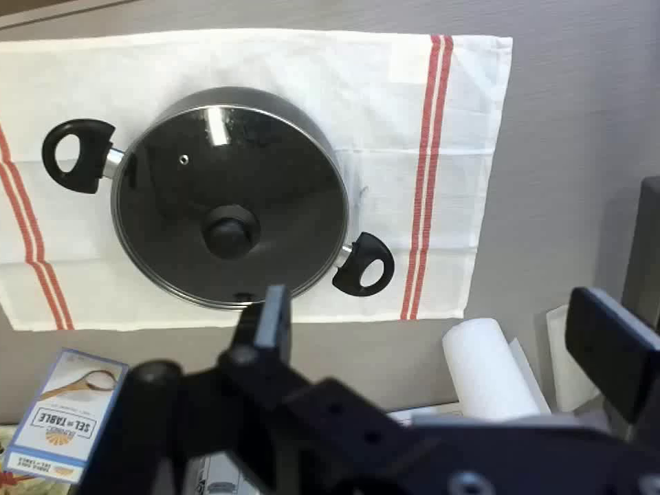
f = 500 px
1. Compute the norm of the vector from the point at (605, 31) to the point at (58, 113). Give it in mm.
Roughly 619 mm
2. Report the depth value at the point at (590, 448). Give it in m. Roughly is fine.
Roughly 0.09 m
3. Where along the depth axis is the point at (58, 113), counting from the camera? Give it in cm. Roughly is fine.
Roughly 58 cm
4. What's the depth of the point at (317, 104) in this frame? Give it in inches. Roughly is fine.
Roughly 23 in
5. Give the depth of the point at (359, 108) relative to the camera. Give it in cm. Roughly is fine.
Roughly 59 cm
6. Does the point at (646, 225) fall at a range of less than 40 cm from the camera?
Nope
